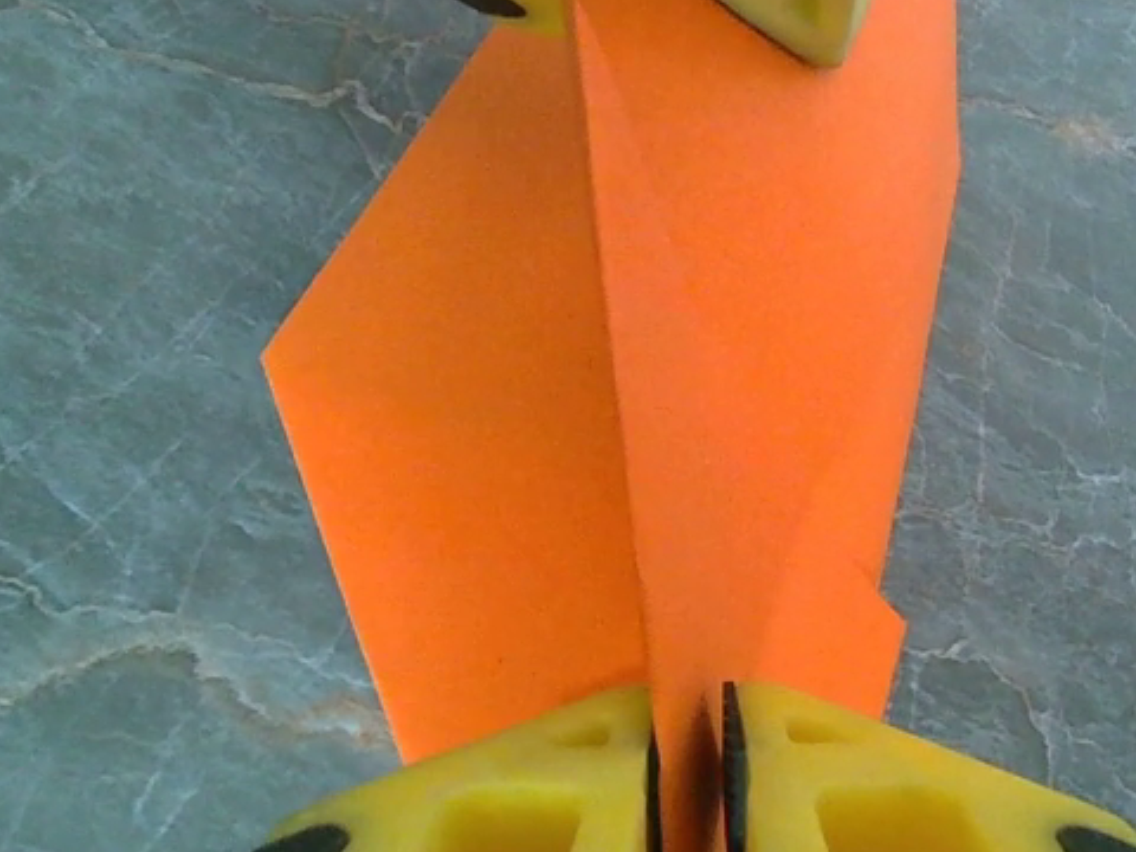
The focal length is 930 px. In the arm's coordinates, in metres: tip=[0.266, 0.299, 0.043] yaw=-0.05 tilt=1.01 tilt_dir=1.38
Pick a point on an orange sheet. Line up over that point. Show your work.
Orange sheet: at (734, 244)
Going straight down, the gripper lands at: (704, 728)
Gap right in the image ~ -0.001 m
Gap up in the image ~ 0.050 m
Image right, in the arm's axes = (cos(yaw), sin(yaw)) = (cos(-0.05), sin(-0.05)) = (0.999, -0.050)
Image up, in the arm's axes = (-sin(yaw), cos(yaw)) = (0.050, 0.999)
Move = gap right * image right + gap up * image up = -0.001 * (0.999, -0.050) + 0.050 * (0.050, 0.999) = (0.002, 0.050) m
Target = tip + move = (0.266, 0.299) + (0.002, 0.050) = (0.268, 0.349) m
Length of the move = sqrt(0.002**2 + 0.050**2) = 0.050 m
Lined up before moving (within 0.02 m)? 0.050 >= 0.02, so no
